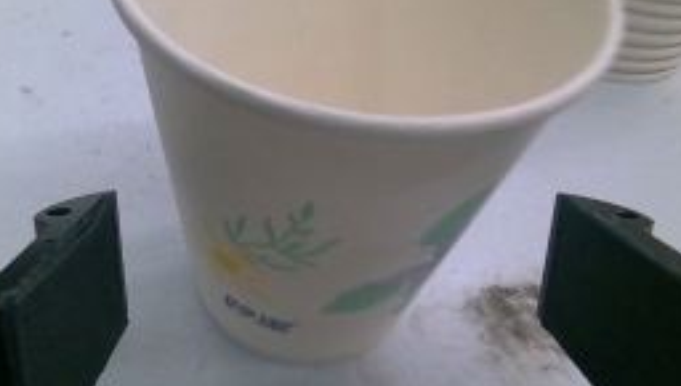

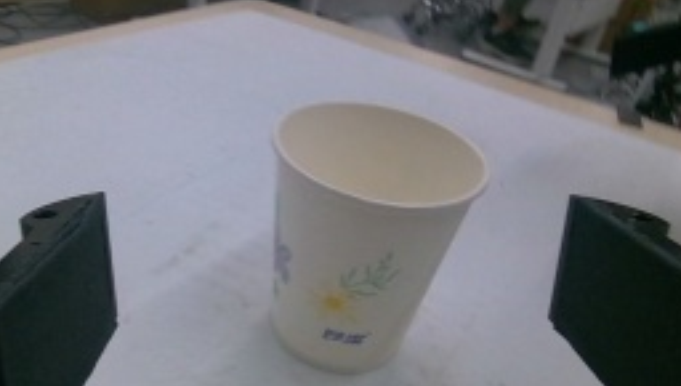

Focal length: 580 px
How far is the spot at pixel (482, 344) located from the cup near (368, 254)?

3.6 inches

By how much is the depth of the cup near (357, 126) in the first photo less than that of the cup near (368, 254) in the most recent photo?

4.4 inches

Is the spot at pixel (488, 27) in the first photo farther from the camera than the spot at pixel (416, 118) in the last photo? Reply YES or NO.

NO

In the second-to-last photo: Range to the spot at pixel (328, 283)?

3.8 inches

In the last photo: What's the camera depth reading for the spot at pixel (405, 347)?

9.1 inches

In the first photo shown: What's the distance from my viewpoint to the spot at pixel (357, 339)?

4.8 inches

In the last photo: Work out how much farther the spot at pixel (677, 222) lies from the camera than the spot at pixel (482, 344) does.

5.1 inches

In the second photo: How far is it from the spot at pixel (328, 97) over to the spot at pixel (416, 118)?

9.0 inches

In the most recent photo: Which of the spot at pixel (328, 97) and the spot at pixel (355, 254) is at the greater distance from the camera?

The spot at pixel (328, 97)

